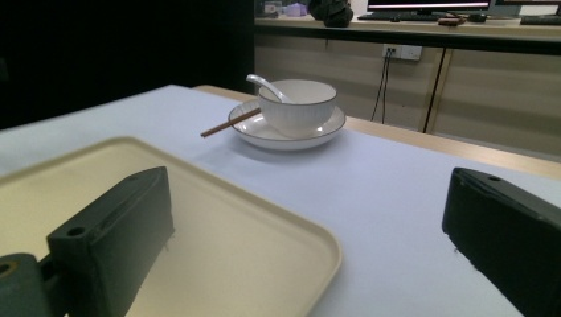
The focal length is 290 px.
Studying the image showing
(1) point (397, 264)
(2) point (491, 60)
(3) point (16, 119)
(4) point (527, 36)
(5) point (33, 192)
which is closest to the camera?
(1) point (397, 264)

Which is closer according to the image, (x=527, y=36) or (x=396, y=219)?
(x=396, y=219)

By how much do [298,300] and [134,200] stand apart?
17.5cm

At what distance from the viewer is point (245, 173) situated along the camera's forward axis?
1.187 feet

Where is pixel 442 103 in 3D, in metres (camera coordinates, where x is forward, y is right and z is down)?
(1.424, 0.809, -0.272)

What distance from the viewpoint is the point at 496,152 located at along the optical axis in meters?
0.435

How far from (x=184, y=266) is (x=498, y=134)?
1576 millimetres

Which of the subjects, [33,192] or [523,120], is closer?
[33,192]

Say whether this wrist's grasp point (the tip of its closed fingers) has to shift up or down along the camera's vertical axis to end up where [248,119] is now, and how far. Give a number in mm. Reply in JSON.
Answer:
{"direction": "up", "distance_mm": 70}

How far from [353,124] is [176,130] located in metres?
0.315

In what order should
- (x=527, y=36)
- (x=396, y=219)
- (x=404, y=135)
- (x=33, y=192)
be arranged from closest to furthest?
1. (x=396, y=219)
2. (x=33, y=192)
3. (x=404, y=135)
4. (x=527, y=36)

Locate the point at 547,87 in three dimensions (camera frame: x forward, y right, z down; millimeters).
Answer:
(1178, 1100, -290)

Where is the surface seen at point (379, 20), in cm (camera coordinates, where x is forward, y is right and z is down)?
(147.2, 51.0, -71.0)

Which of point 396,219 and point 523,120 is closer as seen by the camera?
point 396,219

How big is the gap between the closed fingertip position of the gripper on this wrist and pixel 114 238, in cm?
6.9

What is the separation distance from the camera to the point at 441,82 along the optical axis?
1.388 metres

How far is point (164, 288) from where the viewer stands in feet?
0.718

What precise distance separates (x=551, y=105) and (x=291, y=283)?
4.977ft

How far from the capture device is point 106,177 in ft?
1.146

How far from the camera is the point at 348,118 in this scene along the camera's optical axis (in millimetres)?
557

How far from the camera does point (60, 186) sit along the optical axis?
13.17 inches

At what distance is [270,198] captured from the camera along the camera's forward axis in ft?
1.039

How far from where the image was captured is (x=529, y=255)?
6.4 centimetres

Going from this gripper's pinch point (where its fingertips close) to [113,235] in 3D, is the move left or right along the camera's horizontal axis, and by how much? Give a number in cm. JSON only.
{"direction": "left", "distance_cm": 4.4}

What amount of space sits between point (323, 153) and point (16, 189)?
1.229ft

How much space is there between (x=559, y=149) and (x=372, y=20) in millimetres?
1026

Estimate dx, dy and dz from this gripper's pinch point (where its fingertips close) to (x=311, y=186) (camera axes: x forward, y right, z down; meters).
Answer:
(0.223, 0.028, 0.027)
